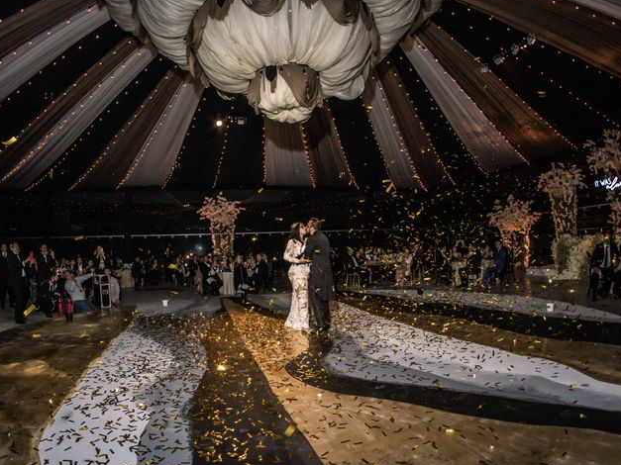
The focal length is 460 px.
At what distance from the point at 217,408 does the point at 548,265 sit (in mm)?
16115

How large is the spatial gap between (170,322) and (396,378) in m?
4.45

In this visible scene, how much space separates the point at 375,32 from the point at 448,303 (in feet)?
18.1

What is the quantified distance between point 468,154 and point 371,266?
488cm

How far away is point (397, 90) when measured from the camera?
27.3ft

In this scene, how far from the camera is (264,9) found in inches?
149

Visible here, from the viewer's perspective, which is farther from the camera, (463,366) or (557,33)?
(557,33)

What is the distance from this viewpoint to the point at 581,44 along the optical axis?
543 centimetres

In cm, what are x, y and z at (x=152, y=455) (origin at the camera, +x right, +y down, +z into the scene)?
(-91, 128, 265)

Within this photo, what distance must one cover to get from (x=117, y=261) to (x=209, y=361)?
1164cm

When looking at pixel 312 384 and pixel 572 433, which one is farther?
pixel 312 384

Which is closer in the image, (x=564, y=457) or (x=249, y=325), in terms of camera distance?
(x=564, y=457)

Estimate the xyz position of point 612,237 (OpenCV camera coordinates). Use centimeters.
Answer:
(643, 12, 982)

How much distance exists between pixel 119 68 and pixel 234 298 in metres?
5.61

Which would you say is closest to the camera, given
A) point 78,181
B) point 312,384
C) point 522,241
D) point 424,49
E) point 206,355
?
point 312,384

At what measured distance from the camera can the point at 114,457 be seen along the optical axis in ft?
8.68

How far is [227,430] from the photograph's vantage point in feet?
9.74

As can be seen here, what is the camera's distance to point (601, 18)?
479 centimetres

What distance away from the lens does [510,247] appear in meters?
15.2

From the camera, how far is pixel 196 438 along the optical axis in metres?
2.85

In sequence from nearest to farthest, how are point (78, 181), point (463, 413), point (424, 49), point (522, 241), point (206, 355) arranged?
point (463, 413) → point (206, 355) → point (424, 49) → point (78, 181) → point (522, 241)

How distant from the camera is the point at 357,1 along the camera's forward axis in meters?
3.99

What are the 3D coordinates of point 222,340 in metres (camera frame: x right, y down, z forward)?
(-1.09, 1.34, 5.71)
